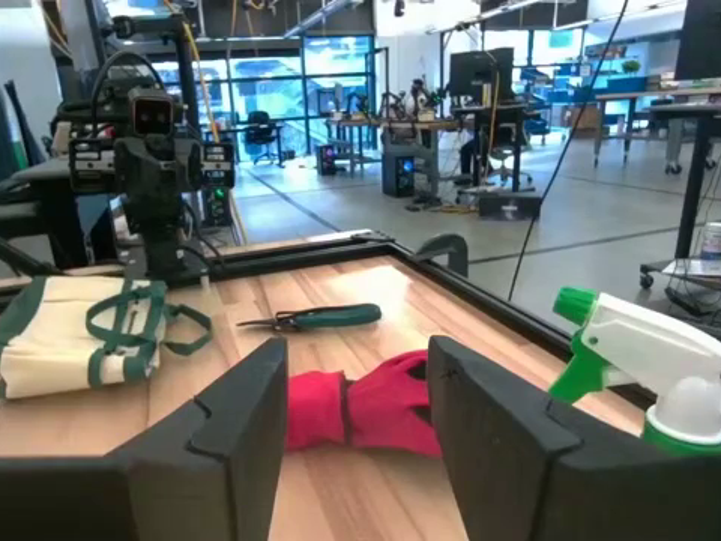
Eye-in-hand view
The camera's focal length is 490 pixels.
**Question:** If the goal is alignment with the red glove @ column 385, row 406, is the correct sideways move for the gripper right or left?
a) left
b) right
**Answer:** b) right

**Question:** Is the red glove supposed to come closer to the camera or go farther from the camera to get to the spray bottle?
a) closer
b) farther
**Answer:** a) closer

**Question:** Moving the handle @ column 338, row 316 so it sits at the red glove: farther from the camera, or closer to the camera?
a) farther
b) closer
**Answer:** b) closer

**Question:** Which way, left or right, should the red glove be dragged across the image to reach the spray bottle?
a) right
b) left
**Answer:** a) right

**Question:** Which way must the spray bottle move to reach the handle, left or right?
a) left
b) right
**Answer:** a) left

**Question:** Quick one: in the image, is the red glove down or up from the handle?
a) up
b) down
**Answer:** b) down

